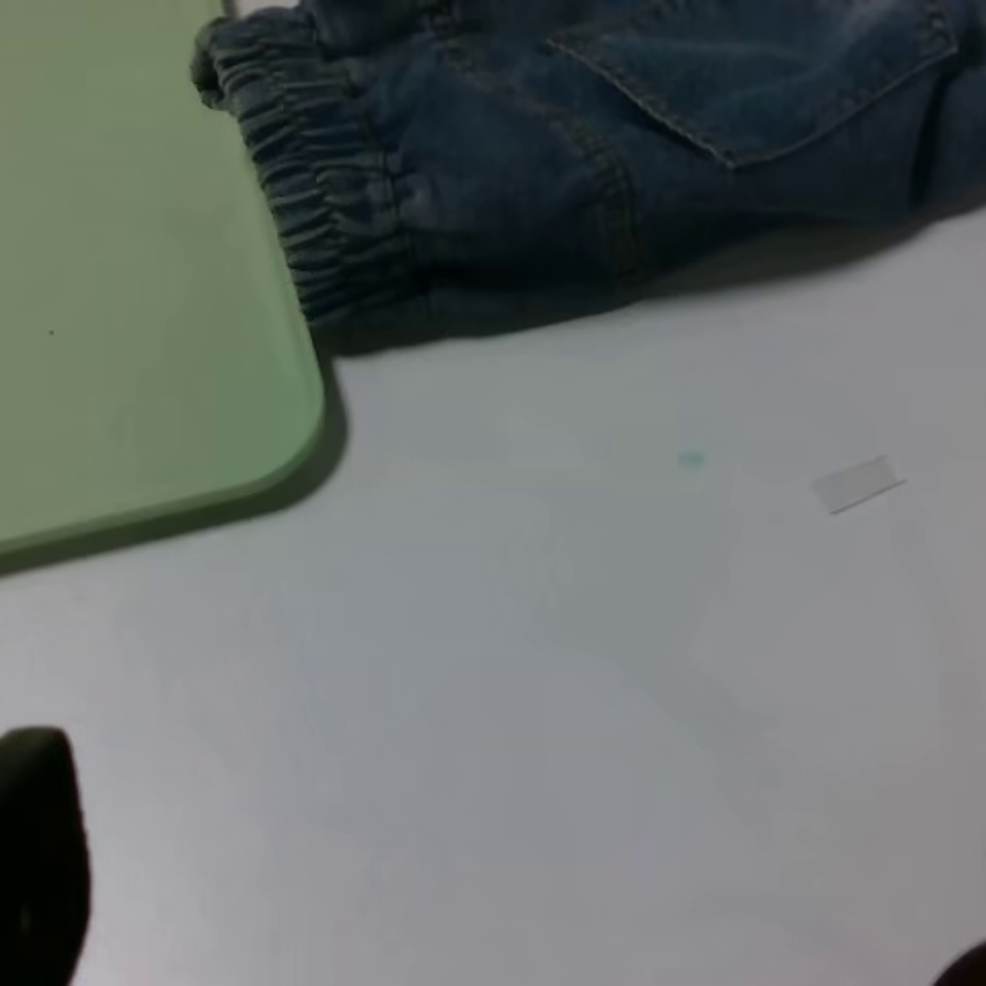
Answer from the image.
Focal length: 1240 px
How big is the sideways gap from the hand to the tray located at <29, 311>, and which way?
(a) 136 mm left
(b) 136 mm right
(a) 136 mm left
which way to nudge the arm for the shorts located at <646, 142>, left or right
(a) left
(b) right
(b) right
Does the hand have to go higher or lower in its camera image to point at the shorts located at <646, 142>?
(a) down
(b) up
(b) up
